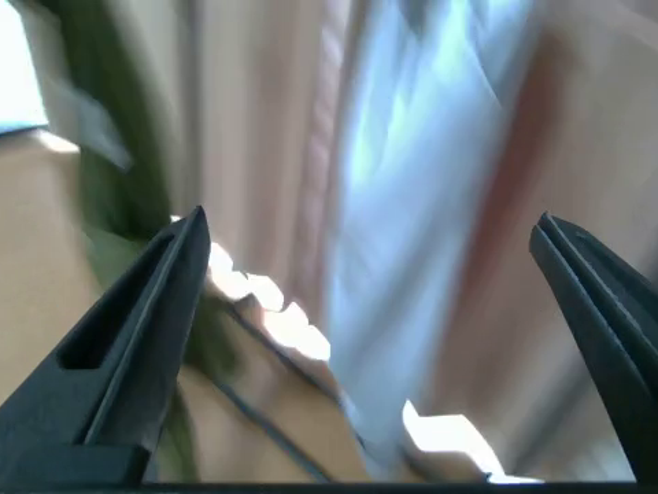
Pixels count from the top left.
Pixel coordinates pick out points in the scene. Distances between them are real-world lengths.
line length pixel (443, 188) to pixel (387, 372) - 0.28 meters
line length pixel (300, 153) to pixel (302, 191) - 0.09 meters
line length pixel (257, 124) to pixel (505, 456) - 0.91 meters
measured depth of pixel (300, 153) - 0.92 meters
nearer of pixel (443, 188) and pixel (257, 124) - pixel (443, 188)
